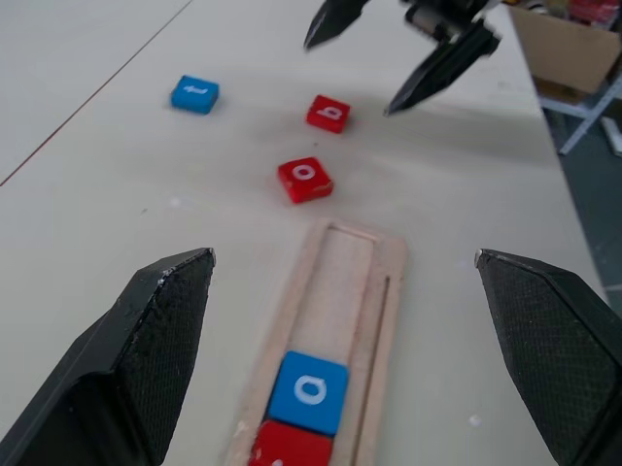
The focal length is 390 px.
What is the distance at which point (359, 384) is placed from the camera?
0.175m

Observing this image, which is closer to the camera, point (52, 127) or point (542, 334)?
point (542, 334)

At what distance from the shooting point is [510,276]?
86 millimetres

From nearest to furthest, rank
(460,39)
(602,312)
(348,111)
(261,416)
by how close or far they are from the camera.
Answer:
(602,312) → (261,416) → (460,39) → (348,111)

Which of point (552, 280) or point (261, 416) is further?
point (261, 416)

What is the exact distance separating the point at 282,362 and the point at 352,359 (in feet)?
0.109

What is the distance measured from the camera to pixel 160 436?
0.068 m

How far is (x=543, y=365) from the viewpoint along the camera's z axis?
7.4 cm

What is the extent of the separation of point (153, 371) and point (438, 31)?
9.79 inches

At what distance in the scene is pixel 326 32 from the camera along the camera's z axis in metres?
0.259

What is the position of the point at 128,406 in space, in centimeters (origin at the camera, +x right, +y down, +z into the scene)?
(-2.9, 2.7, 6.0)

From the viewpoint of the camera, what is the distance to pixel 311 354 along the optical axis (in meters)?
0.182

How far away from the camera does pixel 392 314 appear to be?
0.201 m

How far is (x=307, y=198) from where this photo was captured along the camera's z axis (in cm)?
24.1

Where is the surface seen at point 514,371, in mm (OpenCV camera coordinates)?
(45, 31, 85)

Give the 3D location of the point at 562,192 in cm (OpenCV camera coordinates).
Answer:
(19.5, -3.3, 29.4)

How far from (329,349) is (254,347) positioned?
36mm

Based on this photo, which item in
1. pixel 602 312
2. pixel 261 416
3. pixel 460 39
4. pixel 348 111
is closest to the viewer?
pixel 602 312

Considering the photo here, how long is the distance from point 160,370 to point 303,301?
13.1 centimetres

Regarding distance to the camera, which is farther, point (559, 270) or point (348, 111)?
point (348, 111)

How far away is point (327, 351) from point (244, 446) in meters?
0.054

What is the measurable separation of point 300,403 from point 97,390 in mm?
122

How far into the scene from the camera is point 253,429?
0.155 meters
